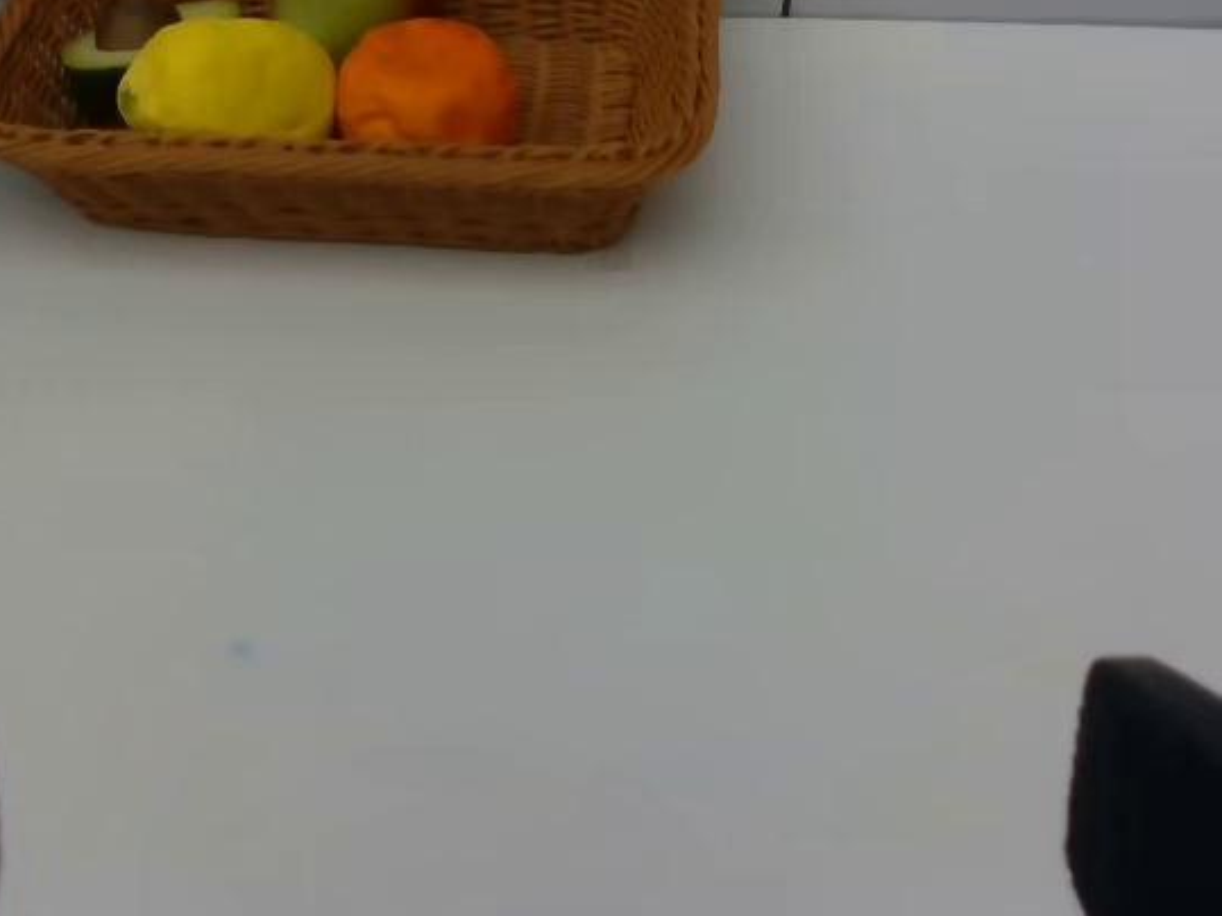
After releasing the orange at <422, 78>, which way in the camera image should the wrist move to get to the lemon, right or left?
Answer:
Left
To move the view from the lemon over to the orange at <422, 78>, should the camera pan right or left?
Answer:
Right
